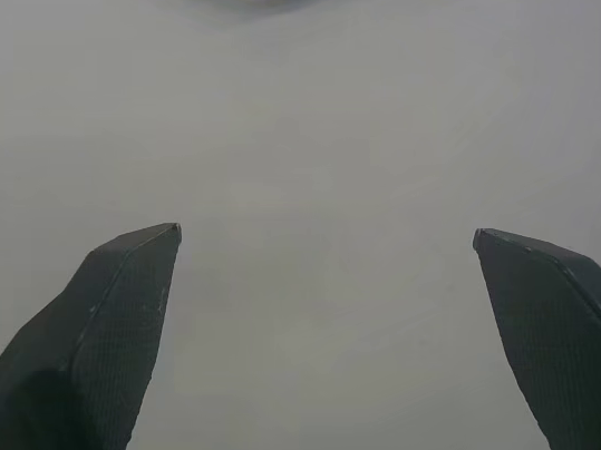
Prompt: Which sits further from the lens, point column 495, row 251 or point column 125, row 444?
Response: Point column 495, row 251

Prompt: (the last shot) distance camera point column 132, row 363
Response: 7.3 cm

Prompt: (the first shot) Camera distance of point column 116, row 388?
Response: 6.7 cm

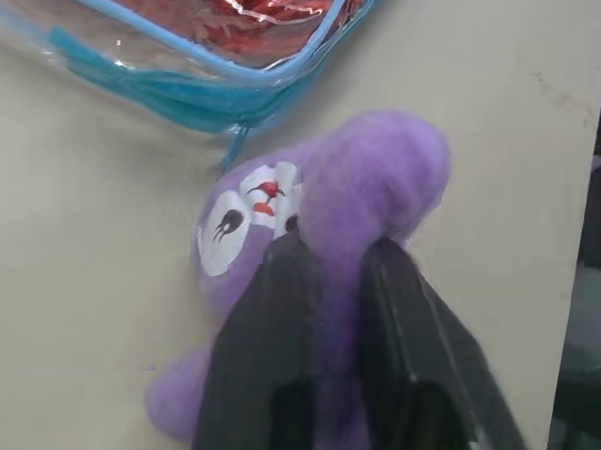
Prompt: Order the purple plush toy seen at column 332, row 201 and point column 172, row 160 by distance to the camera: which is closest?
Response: The purple plush toy seen at column 332, row 201

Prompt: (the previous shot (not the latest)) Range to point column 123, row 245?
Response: 7.7 cm

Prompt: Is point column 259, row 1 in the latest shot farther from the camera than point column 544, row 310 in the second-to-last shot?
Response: Yes

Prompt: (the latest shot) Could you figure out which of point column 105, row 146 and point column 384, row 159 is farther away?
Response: Point column 105, row 146

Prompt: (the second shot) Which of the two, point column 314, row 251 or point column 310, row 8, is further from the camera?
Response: Point column 310, row 8

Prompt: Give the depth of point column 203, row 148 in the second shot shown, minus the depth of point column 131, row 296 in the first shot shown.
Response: 9.6 cm

